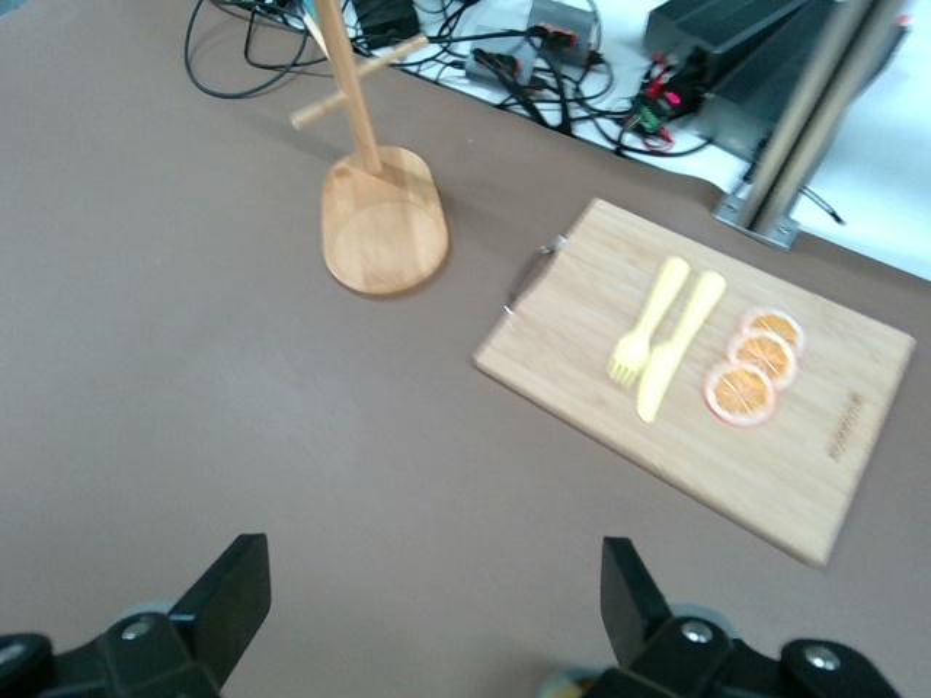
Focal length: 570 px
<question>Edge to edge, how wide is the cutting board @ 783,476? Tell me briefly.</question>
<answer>roughly 33 centimeters</answer>
